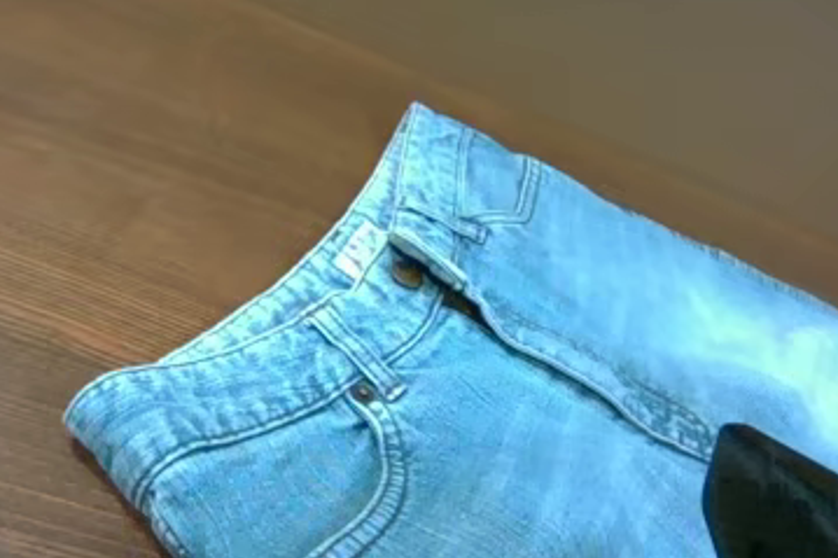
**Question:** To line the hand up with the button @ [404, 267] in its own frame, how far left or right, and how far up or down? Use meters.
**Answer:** 0.028 m right; 0.120 m down

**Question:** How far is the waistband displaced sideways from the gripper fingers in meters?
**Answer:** 0.010 m left

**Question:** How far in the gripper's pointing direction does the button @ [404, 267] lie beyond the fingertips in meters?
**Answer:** 0.243 m

